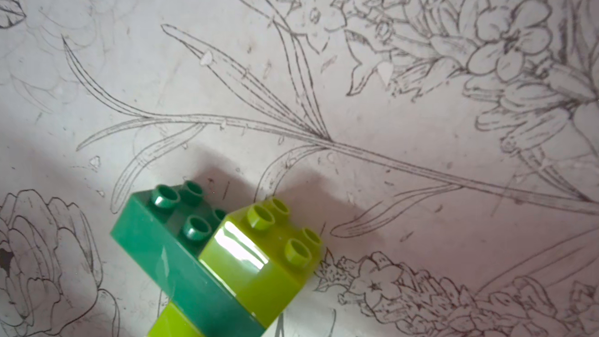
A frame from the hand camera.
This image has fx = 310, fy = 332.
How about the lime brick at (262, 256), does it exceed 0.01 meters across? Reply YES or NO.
YES

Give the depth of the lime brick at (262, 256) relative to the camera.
Somewhere near 0.10 meters.

